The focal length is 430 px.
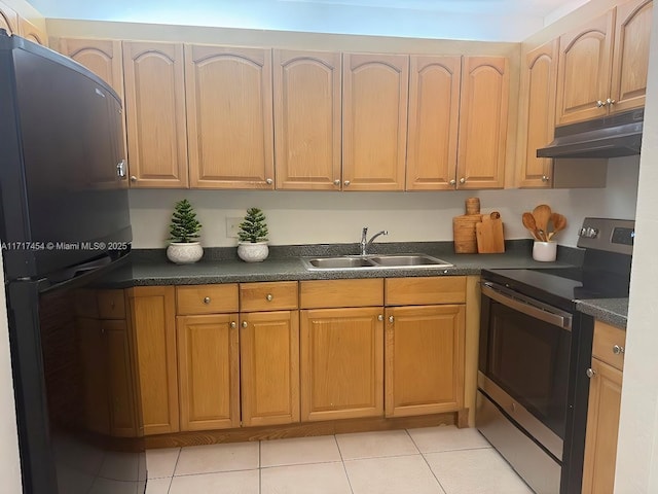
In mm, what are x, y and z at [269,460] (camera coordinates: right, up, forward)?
(-294, -1062, 2129)

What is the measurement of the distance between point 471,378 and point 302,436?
0.98 metres

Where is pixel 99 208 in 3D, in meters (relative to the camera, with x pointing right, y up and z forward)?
(-0.66, 0.11, 1.24)

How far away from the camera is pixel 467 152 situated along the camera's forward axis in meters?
2.47

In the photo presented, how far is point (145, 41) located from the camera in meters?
2.16

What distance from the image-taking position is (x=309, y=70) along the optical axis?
2.28m

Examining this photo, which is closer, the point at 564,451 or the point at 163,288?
the point at 564,451

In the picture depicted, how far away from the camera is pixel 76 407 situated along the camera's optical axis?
112 cm

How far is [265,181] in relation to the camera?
7.61 feet

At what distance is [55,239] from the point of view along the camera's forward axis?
1004 mm

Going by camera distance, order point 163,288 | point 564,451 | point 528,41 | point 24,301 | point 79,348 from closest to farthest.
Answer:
point 24,301 < point 79,348 < point 564,451 < point 163,288 < point 528,41

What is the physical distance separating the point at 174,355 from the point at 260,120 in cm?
128

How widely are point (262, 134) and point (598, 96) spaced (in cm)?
161

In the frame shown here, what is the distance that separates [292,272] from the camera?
2164 mm

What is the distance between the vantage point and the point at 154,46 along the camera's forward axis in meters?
2.15

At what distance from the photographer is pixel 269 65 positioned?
7.37 feet

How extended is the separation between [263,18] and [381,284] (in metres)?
1.70

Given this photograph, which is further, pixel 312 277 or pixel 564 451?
pixel 312 277

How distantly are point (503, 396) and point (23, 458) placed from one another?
1.94 metres

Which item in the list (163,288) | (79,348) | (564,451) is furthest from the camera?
(163,288)

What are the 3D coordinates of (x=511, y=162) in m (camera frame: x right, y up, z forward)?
(1.07, 0.50, 2.51)

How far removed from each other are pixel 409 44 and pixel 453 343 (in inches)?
67.9

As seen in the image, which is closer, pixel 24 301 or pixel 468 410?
pixel 24 301
